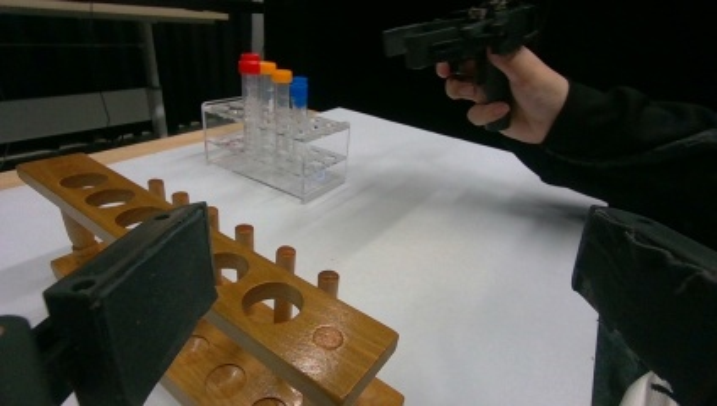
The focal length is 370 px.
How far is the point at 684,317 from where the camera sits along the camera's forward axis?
6.3 centimetres

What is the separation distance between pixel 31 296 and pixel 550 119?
439 mm

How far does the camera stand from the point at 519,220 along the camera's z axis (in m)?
0.40

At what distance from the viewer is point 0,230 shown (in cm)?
29.6

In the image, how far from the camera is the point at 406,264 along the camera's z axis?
12.21 inches

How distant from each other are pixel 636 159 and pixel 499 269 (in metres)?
0.17

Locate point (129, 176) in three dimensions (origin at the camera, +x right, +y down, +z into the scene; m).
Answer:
(-0.252, -0.029, 0.400)

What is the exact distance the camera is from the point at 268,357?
0.12 m

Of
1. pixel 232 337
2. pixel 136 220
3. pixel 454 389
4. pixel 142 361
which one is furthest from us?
pixel 454 389

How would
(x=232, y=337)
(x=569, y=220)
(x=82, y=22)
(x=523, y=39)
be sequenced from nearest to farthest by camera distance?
(x=232, y=337), (x=523, y=39), (x=569, y=220), (x=82, y=22)

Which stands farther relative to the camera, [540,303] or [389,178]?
[389,178]

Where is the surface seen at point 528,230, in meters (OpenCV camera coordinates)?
(0.176, 0.028, 0.381)

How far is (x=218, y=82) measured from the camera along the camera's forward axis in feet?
8.15

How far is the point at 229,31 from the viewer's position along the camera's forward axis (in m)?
2.38

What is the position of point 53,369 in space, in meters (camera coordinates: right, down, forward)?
(-0.042, 0.023, 0.050)

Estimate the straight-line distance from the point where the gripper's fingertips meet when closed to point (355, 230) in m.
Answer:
0.24

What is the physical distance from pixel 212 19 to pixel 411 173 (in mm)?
1186

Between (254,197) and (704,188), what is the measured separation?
42.5cm

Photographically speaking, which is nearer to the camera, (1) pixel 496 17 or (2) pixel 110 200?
(2) pixel 110 200

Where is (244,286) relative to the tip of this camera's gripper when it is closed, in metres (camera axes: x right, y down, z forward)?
(-0.054, 0.025, 0.030)

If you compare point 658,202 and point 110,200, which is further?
point 658,202

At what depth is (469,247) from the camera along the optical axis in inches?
13.47

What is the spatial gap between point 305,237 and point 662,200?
1.125 ft

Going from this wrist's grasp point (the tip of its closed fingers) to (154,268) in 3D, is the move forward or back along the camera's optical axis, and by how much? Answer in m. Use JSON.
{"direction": "back", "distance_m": 0.049}

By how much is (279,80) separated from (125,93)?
1.61 metres

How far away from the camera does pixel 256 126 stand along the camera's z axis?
38.8 cm

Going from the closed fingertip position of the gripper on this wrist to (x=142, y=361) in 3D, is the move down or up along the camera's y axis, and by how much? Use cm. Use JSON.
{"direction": "down", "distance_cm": 1.9}
